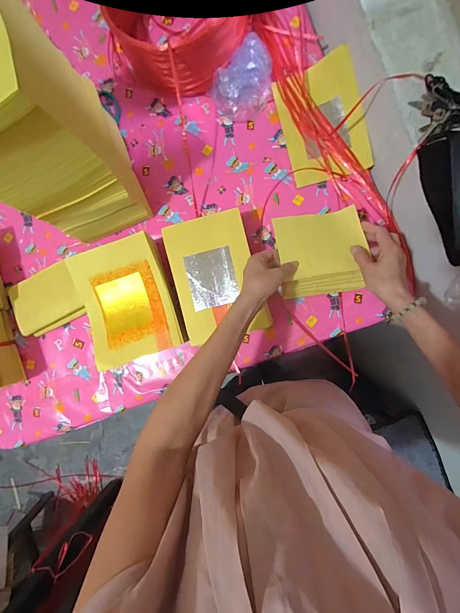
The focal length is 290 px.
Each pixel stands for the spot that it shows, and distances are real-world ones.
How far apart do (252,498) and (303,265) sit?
36.7cm

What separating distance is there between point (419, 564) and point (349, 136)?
680mm

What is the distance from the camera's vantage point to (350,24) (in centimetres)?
53.2

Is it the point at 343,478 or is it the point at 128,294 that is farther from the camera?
the point at 128,294

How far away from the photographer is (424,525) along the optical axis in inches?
7.92

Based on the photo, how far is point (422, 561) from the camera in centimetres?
17.7

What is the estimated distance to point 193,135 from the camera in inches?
25.35

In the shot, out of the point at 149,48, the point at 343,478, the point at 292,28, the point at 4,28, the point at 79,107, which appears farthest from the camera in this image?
the point at 292,28

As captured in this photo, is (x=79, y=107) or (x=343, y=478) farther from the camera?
(x=79, y=107)

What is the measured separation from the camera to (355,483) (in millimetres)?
218

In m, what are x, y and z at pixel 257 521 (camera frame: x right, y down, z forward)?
(0.020, 0.158, 0.216)

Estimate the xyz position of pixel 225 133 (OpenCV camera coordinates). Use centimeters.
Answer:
(-1.0, -37.6, 63.9)

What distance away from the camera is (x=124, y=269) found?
0.557 metres

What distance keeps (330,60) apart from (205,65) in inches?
9.93

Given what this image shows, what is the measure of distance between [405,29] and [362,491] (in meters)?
0.673

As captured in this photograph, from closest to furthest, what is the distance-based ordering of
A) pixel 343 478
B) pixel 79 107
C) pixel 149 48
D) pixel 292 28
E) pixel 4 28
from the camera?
pixel 343 478 < pixel 4 28 < pixel 79 107 < pixel 149 48 < pixel 292 28

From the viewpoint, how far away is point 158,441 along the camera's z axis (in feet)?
1.050

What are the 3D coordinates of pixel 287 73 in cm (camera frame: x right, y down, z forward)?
(12.2, -49.4, 62.3)

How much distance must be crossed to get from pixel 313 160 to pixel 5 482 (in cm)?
194.2

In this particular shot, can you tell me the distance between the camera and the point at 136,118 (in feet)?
2.134

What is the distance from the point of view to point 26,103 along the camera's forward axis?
317mm

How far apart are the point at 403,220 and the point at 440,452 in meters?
0.624

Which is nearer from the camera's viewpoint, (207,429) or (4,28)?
(4,28)
